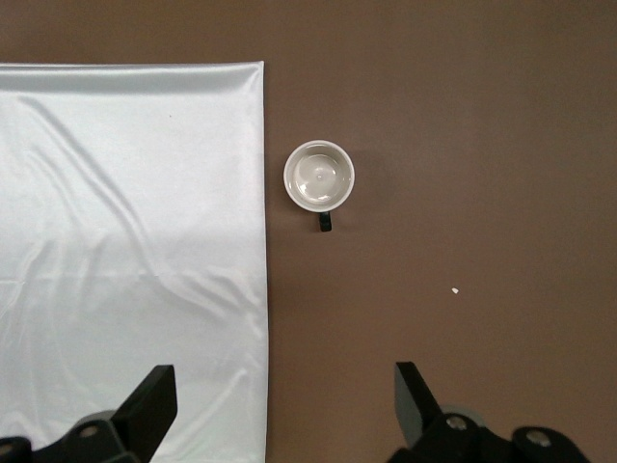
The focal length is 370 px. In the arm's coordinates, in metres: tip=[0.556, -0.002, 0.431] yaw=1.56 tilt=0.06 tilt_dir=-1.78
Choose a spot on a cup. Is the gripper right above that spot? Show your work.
Cup: at (318, 174)
Going straight down, the gripper lands at: (318, 242)
Offset right in the image ≈ 0.003 m
Offset up in the image ≈ 0.107 m
Image right, in the arm's axes = (cos(yaw), sin(yaw)) = (cos(1.56), sin(1.56)) = (0.011, 1.000)
Image up, in the arm's axes = (-sin(yaw), cos(yaw)) = (-1.000, 0.011)
Move = offset right × image right + offset up × image up = 0.003 × (0.011, 1.000) + 0.107 × (-1.000, 0.011) = (-0.107, 0.004) m
New position = tip + move = (0.556, -0.002) + (-0.107, 0.004) = (0.449, 0.002) m
Distance to move = √((-0.107)² + 0.004²) = 0.107 m
Lined up (within 0.02 m)? 0.107 ≥ 0.02, so no
